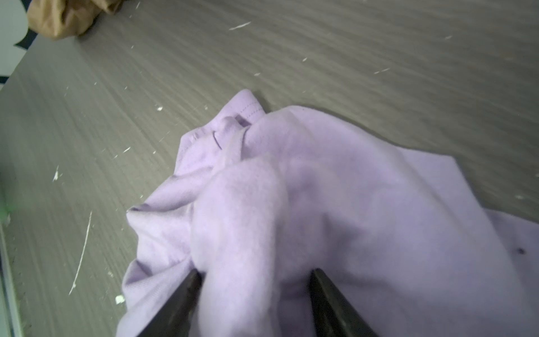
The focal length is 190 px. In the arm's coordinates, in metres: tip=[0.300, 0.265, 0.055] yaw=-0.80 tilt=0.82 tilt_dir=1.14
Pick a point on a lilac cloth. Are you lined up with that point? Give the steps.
Lilac cloth: pixel (362, 225)
Going straight down, the gripper lands at: (277, 263)
Offset right in the image ≈ 0.055 m
Offset up in the image ≈ 0.023 m
Image right, in the arm's axes = (cos(yaw), sin(yaw)) = (cos(-0.80), sin(-0.80)) = (0.697, -0.717)
Image up, in the arm's axes = (-sin(yaw), cos(yaw)) = (0.717, 0.697)
Move = offset right · image right + offset up · image up = 0.055 · (0.697, -0.717) + 0.023 · (0.717, 0.697) = (0.055, -0.023) m
New position = tip + move = (0.300, 0.265) + (0.055, -0.023) = (0.355, 0.242) m
Distance to move = √(0.055² + (-0.023)²) = 0.060 m
Lined up (within 0.02 m)? 0.060 ≥ 0.02, so no
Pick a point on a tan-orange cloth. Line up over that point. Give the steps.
Tan-orange cloth: pixel (59, 19)
Going straight down, the gripper lands at: (277, 263)
Offset right in the image ≈ -0.288 m
Offset up in the image ≈ 0.286 m
Image right, in the arm's axes = (cos(yaw), sin(yaw)) = (cos(-0.80), sin(-0.80)) = (0.697, -0.717)
Image up, in the arm's axes = (-sin(yaw), cos(yaw)) = (0.717, 0.697)
Move = offset right · image right + offset up · image up = -0.288 · (0.697, -0.717) + 0.286 · (0.717, 0.697) = (0.004, 0.406) m
New position = tip + move = (0.300, 0.265) + (0.004, 0.406) = (0.304, 0.671) m
Distance to move = √(0.004² + 0.406²) = 0.406 m
Lined up already (within 0.02 m)? 0.406 ≥ 0.02, so no
